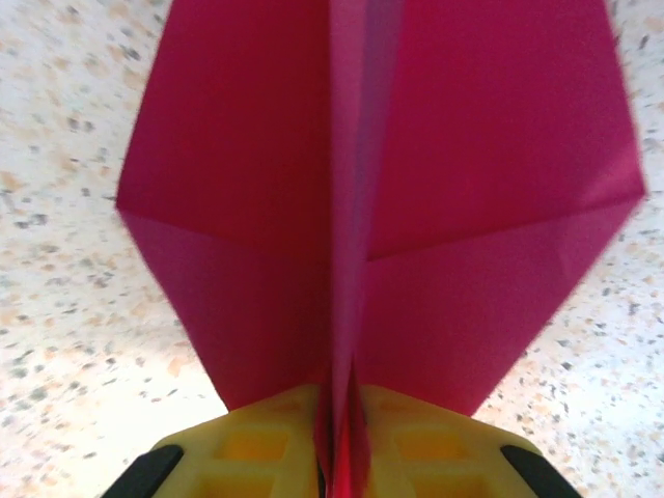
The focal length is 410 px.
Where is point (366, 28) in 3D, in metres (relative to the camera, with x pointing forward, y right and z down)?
(0.087, 0.007, -0.048)

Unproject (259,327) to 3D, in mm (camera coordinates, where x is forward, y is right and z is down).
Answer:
(102, -19, 19)

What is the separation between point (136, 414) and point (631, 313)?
135 millimetres

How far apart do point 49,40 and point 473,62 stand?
90mm

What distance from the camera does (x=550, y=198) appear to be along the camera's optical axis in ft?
0.323

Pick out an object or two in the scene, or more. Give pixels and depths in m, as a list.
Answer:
- paper plane (374,208): 0.096 m

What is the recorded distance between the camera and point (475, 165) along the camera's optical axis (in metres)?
0.096

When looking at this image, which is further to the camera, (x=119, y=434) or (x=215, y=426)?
(x=119, y=434)

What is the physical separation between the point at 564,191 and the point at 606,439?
0.253ft

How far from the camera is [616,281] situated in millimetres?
106

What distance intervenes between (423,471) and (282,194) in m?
0.063

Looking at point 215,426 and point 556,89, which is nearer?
point 215,426

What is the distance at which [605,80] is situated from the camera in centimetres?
9.2

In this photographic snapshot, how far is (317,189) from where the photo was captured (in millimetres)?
94

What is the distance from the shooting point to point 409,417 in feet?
0.233

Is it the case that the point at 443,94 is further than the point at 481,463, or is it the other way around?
the point at 443,94

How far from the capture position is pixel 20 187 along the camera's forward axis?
0.089m

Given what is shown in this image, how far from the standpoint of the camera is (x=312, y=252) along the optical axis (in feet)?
0.322
